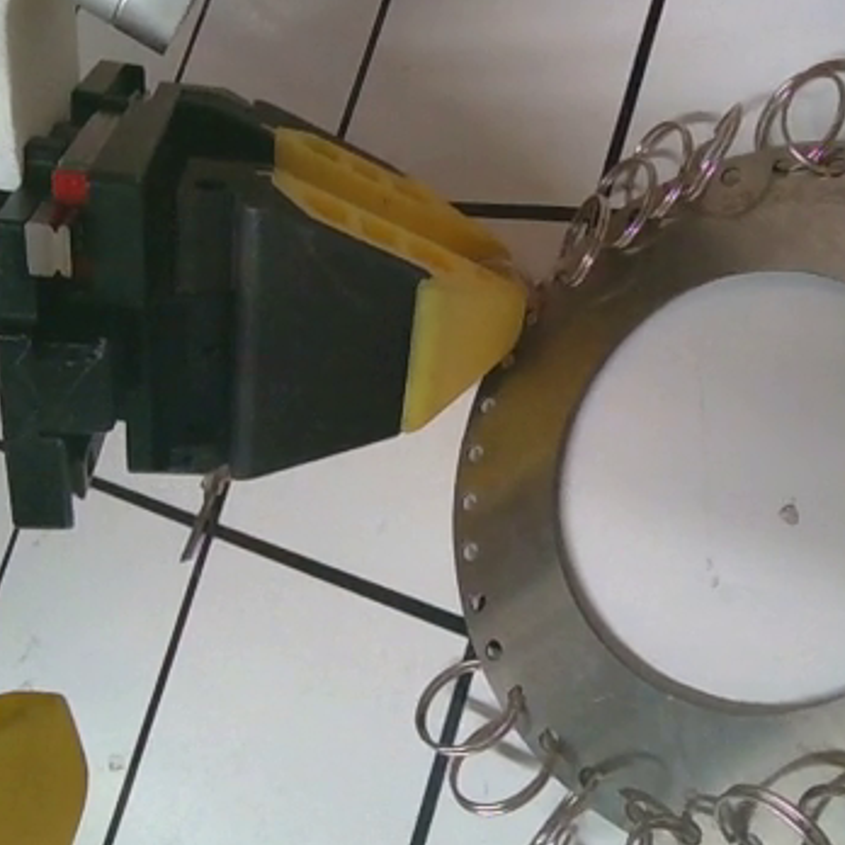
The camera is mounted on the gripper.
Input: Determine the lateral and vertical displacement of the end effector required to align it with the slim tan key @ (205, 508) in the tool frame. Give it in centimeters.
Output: Left 9.5 centimeters / down 8.2 centimeters.
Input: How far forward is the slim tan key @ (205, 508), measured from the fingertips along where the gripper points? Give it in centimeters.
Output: 16.2 centimeters.
